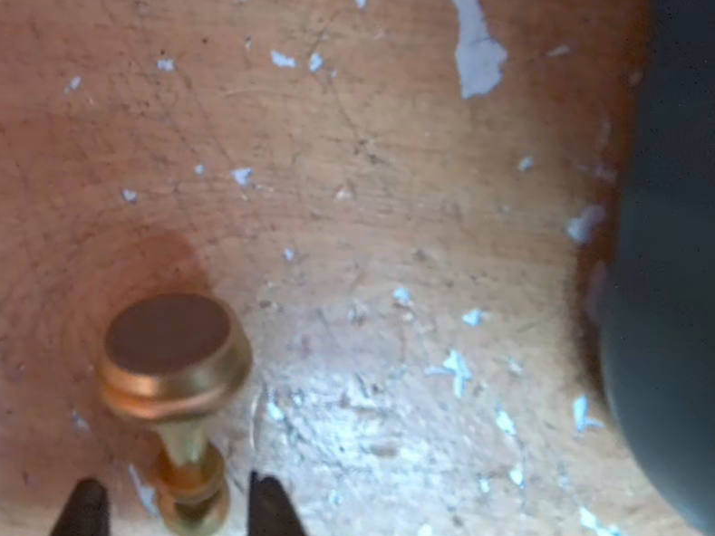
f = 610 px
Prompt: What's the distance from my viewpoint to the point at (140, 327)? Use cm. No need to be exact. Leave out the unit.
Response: 10

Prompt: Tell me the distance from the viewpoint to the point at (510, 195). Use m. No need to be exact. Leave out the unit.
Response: 0.13

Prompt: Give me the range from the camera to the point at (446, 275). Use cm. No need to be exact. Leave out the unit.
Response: 13

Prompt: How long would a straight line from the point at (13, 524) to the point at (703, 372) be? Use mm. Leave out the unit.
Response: 113

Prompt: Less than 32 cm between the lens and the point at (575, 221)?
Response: yes

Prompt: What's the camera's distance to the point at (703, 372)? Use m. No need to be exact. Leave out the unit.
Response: 0.11

